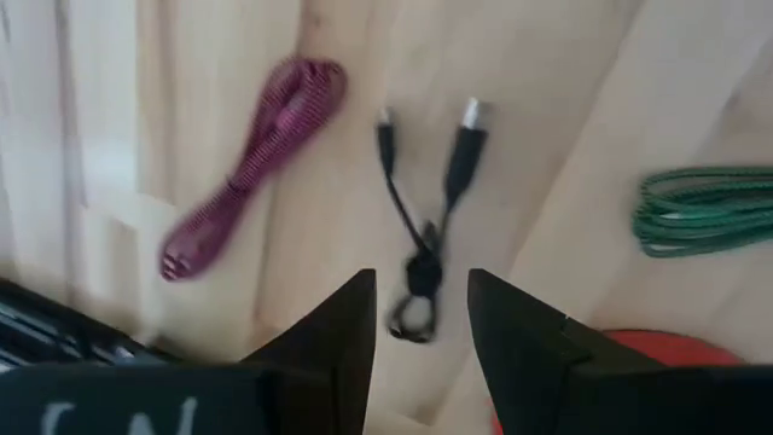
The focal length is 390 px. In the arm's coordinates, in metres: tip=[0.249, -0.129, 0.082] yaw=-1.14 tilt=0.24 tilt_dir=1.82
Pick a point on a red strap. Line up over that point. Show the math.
Red strap: pixel (304, 90)
Where the gripper would land: (453, 204)
Gap right in the image ≈ -0.073 m
Gap up in the image ≈ 0.055 m
Image right, in the arm's axes = (cos(yaw), sin(yaw)) = (cos(-1.14), sin(-1.14)) = (0.418, -0.909)
Image up, in the arm's axes = (-sin(yaw), cos(yaw)) = (0.909, 0.418)
Move = gap right × image right + gap up × image up = -0.073 × (0.418, -0.909) + 0.055 × (0.909, 0.418) = (0.019, 0.089) m
Target = tip + move = (0.249, -0.129) + (0.019, 0.089) = (0.268, -0.040) m
Distance to move = √(0.019² + 0.089²) = 0.091 m
Already lined up (within 0.02 m)? 0.091 ≥ 0.02, so no
